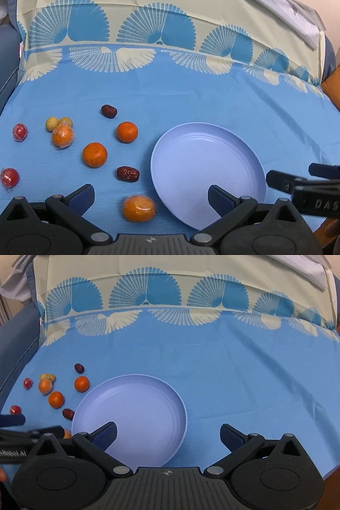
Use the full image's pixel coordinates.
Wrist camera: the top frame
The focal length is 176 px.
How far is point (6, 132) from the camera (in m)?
0.283
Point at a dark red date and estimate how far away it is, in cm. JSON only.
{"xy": [128, 173], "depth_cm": 27.8}
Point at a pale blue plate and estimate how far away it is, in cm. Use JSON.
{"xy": [247, 151], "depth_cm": 32.8}
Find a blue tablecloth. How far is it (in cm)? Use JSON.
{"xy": [181, 97], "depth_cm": 43.2}
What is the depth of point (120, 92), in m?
0.410
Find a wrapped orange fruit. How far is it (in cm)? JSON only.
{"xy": [139, 208], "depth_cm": 23.6}
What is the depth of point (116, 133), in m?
0.333
